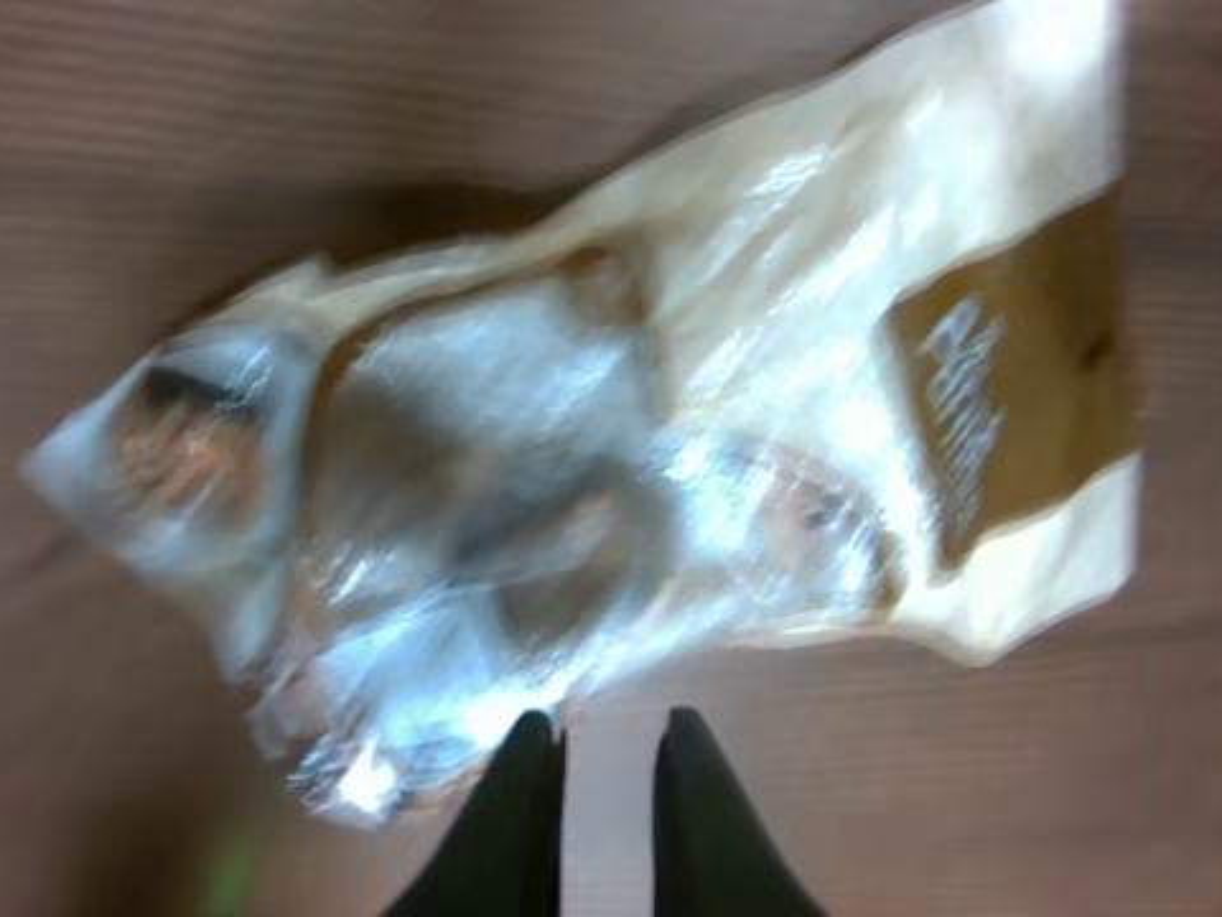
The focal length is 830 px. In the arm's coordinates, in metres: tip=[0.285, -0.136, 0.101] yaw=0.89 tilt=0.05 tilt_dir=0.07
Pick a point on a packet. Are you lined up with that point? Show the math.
Packet: pixel (721, 416)
Spot straight below the gripper: (585, 408)
Gap right in the image: about 0.030 m
Gap up in the image: about -0.004 m
Image right, in the arm's axes = (cos(yaw), sin(yaw)) = (cos(0.89), sin(0.89)) = (0.629, 0.777)
Image up, in the arm's axes = (-sin(yaw), cos(yaw)) = (-0.777, 0.629)
Move = gap right * image right + gap up * image up = 0.030 * (0.629, 0.777) + (-0.004) * (-0.777, 0.629) = (0.022, 0.021) m
New position = tip + move = (0.285, -0.136) + (0.022, 0.021) = (0.307, -0.115) m
Distance to move = sqrt(0.022^2 + 0.021^2) = 0.030 m
Lined up (within 0.02 m)? 0.030 >= 0.02, so no
